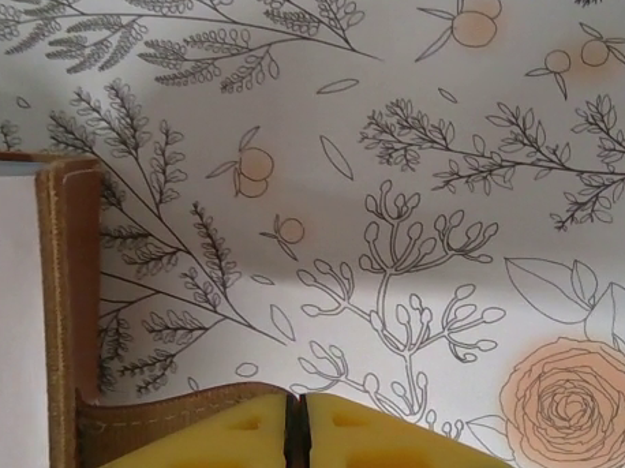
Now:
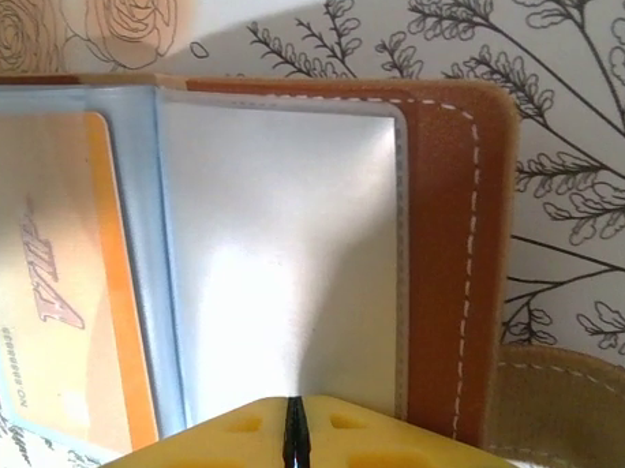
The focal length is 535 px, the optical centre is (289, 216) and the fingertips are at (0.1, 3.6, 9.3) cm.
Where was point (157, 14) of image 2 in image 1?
out of view
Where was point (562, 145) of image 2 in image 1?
[130, 221]
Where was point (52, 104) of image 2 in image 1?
out of view
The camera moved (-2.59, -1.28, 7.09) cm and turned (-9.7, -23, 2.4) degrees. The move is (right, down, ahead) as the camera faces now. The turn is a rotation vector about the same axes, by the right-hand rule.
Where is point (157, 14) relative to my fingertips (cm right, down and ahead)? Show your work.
In image 1: out of view, so can't triangulate
Estimated depth: about 11.2 cm
Right of the camera = (x - centre x) * depth / focal length = (157 - 289) * 11.2 / 535 = -2.8 cm
Down from the camera = (y - centre y) * depth / focal length = (14 - 216) * 11.2 / 535 = -4.2 cm
From the fingertips = (right, down, depth) - fingertips = (-2.8, -4.2, 11.2) - (0.1, 3.6, 9.3) = (-2.9, -7.8, 1.9) cm
Would the fingertips close on that exact spot? no
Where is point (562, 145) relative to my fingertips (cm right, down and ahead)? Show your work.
In image 1: (130, 221)
Lens distortion: small
Corrected for the turn = (130, 221) rotated by (9.7, 23, -2.4) degrees = (348, 132)
Parallax in x = 348 - 562 = -214 px
Pixels from centre = 348 - 289 = 59 px
Depth = (focal length * move right - pixels from centre * move ahead) / parallax = (535 * (-2.59) - 59 * 7.09) / (-214) = (-1385.65 - 418.31) / (-214) = -1803.96 / (-214) = 8.4 cm
Right of the camera = (x - centre x) * depth / focal length = (562 - 289) * 8.4 / 535 = 4.3 cm
Down from the camera = (y - centre y) * depth / focal length = (145 - 216) * 8.4 / 535 = -1.1 cm
From the fingertips = (right, down, depth) - fingertips = (4.3, -1.1, 8.4) - (0.1, 3.6, 9.3) = (4.2, -4.7, -0.9) cm
Would the fingertips close on that exact spot? no
